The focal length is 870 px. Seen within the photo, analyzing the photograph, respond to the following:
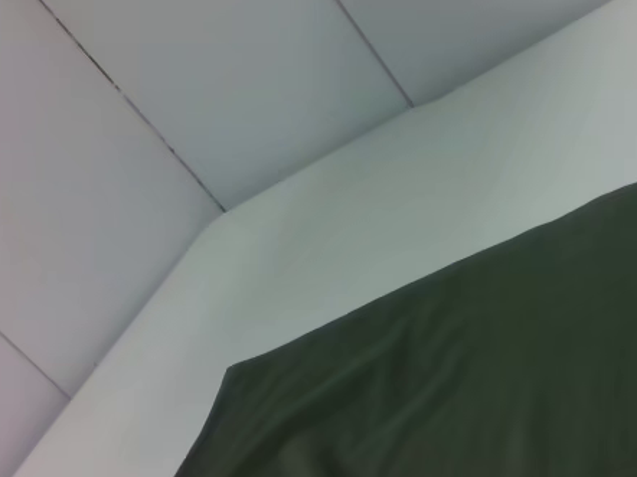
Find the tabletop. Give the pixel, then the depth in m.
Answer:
(414, 192), 0.837 m

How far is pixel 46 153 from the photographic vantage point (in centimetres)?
116.8

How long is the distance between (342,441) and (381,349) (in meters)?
0.087

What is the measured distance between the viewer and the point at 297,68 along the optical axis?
1112mm

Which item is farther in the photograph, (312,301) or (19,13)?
(19,13)

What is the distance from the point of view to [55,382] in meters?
1.088

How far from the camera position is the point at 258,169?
4.115 feet

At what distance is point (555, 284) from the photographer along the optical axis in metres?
0.531

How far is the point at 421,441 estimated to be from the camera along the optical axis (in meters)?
0.494

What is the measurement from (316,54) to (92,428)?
1.673 ft

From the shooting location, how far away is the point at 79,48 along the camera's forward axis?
1.246 metres

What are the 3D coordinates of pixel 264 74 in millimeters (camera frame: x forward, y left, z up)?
(1141, 69, 212)

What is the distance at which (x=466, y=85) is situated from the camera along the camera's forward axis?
1004 mm

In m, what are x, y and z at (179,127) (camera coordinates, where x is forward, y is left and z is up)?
(1.268, 0.197, 0.158)

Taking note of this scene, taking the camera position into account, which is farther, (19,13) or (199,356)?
(19,13)

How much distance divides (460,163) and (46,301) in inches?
22.46

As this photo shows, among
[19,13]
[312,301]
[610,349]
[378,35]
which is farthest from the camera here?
[19,13]

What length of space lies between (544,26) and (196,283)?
515 mm
